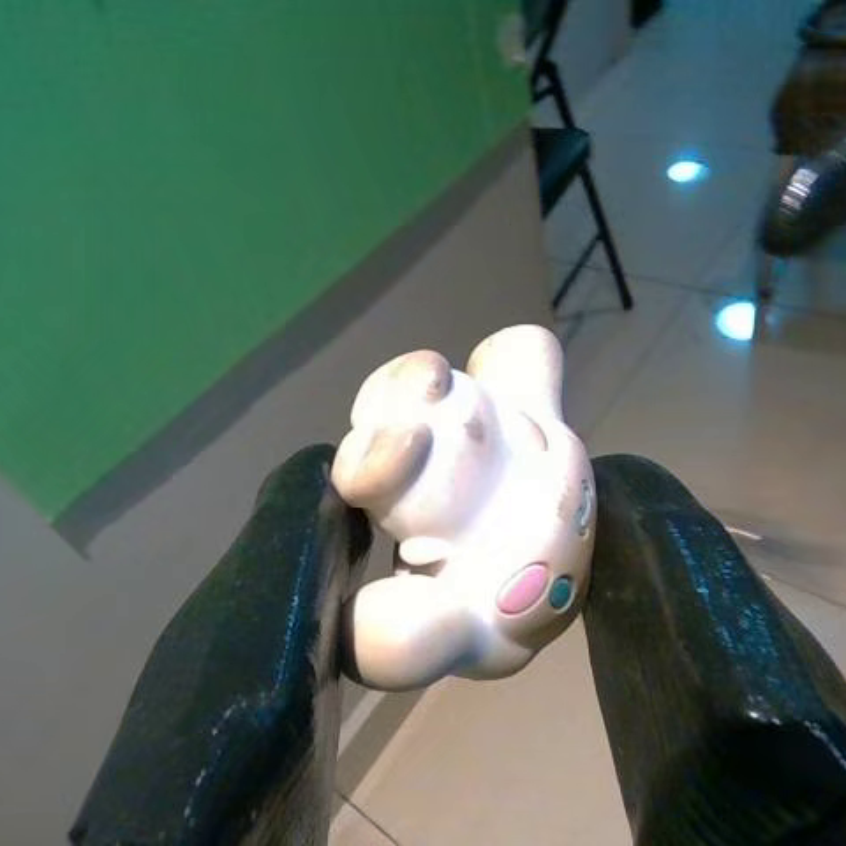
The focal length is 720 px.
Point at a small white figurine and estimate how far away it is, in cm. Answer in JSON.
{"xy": [469, 512], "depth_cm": 8.1}
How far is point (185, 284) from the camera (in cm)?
48.9
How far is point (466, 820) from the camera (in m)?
0.843
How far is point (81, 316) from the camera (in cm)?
43.8
